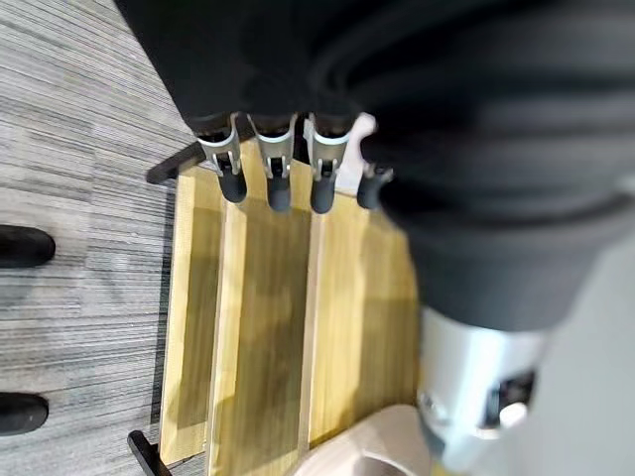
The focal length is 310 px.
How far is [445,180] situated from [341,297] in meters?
0.281

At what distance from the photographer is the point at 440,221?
0.061 metres

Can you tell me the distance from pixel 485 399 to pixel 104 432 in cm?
68.6

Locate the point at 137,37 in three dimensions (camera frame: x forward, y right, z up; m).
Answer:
(0.060, -0.037, 0.043)

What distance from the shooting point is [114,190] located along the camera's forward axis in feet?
1.783

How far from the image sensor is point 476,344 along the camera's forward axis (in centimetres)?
7.6

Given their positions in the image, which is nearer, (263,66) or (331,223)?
(263,66)

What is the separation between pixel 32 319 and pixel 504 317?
0.647 meters

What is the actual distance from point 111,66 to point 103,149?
0.147 m

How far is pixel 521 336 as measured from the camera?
71mm

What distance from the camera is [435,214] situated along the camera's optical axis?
6.2 centimetres

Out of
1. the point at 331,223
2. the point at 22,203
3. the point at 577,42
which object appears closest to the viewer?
the point at 577,42

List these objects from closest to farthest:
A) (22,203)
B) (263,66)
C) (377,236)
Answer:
(263,66)
(377,236)
(22,203)

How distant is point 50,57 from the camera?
18.89 inches

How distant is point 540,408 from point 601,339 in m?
0.096

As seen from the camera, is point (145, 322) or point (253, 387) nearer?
point (253, 387)

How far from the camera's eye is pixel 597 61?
39 millimetres

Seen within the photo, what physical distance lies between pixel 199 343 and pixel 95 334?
0.569ft

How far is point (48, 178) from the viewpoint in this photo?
0.485m

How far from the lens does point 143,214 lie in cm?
57.5

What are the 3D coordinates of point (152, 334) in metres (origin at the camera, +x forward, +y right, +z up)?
(0.592, -0.332, -0.149)

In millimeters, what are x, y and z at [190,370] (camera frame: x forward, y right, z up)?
(544, -239, -200)
